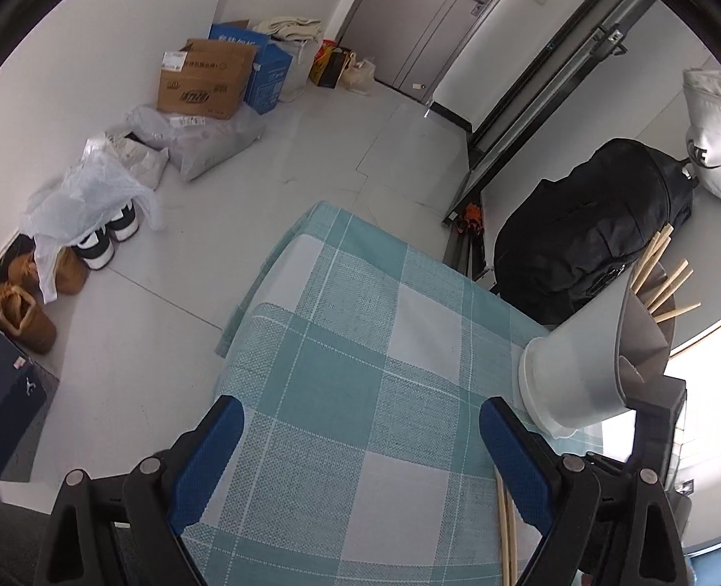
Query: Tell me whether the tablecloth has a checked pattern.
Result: Yes, it's checked.
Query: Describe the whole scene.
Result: A gripper with blue pads reaches over a table covered in a teal and pale checked cloth, with a light grey container of wooden sticks and a black bag on the right. Beyond the table is a shiny pale floor, with shoes, plastic bags and cardboard boxes along the wall on the left. A grey door stands at the far end.
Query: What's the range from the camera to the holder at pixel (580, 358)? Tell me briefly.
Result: 20.5 centimetres from the camera.
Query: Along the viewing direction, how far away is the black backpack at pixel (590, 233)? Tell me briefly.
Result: 38.9 centimetres.
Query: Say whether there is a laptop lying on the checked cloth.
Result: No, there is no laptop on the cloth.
